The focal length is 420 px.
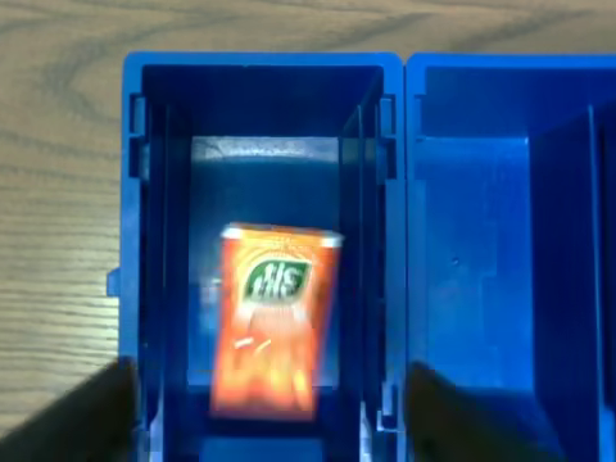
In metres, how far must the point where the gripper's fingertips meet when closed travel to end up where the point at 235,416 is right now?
0.113

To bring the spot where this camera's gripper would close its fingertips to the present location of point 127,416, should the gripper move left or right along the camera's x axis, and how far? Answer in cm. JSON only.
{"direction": "left", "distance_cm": 3.1}

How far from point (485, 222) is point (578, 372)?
0.081 metres

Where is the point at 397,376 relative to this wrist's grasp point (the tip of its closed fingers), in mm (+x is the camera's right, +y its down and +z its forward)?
(40, 13, 48)

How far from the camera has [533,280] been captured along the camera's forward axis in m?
0.236

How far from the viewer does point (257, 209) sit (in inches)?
8.81

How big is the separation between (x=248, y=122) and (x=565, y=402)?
0.202 meters

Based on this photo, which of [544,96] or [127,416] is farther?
[544,96]

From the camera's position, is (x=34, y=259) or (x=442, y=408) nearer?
(x=442, y=408)

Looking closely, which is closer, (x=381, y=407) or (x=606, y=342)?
(x=381, y=407)

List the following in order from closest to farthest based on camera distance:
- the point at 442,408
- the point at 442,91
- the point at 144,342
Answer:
the point at 442,408
the point at 144,342
the point at 442,91

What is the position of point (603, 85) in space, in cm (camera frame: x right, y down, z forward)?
(11.3, -5.6, 17.3)

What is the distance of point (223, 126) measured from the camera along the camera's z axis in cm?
20.7

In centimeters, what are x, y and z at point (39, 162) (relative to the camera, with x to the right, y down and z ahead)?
(-14.9, -3.8, 21.5)

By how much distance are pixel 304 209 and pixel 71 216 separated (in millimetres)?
128

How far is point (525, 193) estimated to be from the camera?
0.785 feet

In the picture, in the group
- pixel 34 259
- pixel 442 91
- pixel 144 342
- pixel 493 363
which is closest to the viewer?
pixel 144 342

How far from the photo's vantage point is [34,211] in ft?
0.699

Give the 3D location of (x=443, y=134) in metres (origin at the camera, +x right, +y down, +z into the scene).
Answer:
(0.071, -0.051, 0.229)

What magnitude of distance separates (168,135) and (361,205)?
0.088m

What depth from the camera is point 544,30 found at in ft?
0.808

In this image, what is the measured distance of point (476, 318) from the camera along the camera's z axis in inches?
9.16

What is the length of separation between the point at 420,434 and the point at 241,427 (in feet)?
0.453

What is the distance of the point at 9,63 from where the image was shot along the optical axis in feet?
0.711

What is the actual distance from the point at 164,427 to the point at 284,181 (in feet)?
0.434

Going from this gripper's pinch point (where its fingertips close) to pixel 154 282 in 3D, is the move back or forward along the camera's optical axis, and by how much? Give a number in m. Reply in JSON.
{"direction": "forward", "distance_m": 0.061}

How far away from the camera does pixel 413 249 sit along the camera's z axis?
0.147 m
